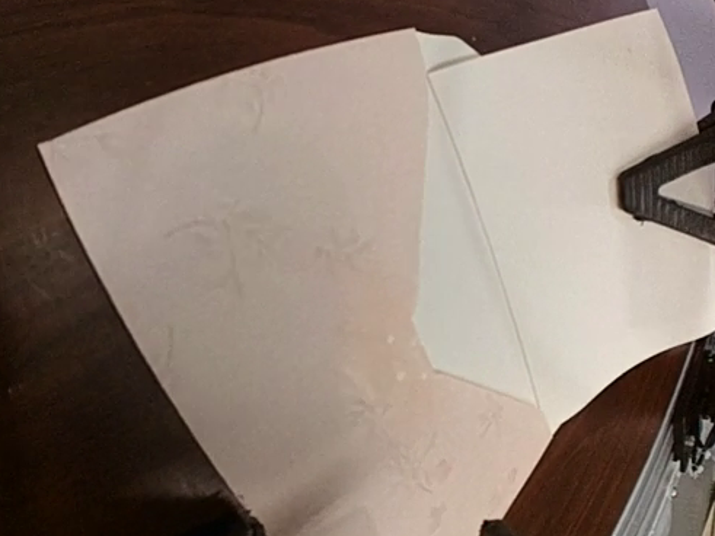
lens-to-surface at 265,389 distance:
3.9 inches
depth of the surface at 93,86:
3.1 inches
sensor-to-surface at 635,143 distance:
6.3 inches
